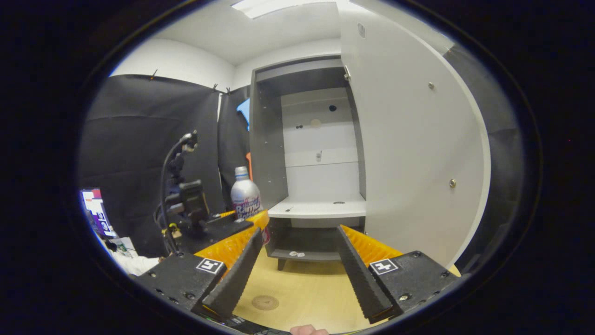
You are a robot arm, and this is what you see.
Input: Depth ordering question: point (x=343, y=120) in front of point (x=261, y=164) relative to the camera?
Output: No
Input: Depth ordering question: point (x=276, y=205) in front of point (x=311, y=151) relative to the camera?
Output: Yes
Input: Depth ordering question: point (x=272, y=183) in front of point (x=381, y=218) relative to the camera?
Output: No
Input: What's the depth of point (x=331, y=245) in this frame? I need it in metres.
Output: About 0.55m.
Input: Estimate the true distance between point (x=272, y=183) and point (x=331, y=245). I need it in metres.
Output: Around 0.39m.
